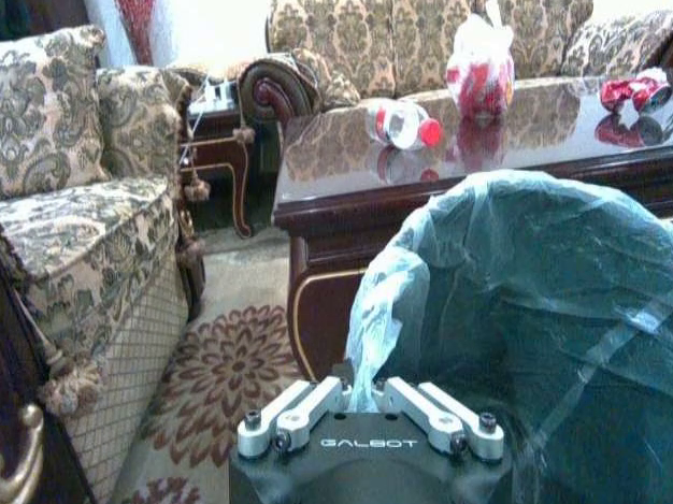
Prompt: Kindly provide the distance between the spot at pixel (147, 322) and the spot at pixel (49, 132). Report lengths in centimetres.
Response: 45.5 cm

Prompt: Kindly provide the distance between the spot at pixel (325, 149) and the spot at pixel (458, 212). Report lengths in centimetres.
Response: 51.4 cm

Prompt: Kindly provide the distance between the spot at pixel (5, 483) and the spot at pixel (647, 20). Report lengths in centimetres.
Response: 256.4 cm

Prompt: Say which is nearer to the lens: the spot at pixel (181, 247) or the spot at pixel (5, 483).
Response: The spot at pixel (5, 483)

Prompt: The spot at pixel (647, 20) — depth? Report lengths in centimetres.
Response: 169.7 cm

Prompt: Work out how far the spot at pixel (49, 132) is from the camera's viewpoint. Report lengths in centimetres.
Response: 92.2 cm

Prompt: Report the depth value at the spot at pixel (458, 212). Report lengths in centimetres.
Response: 21.4 cm

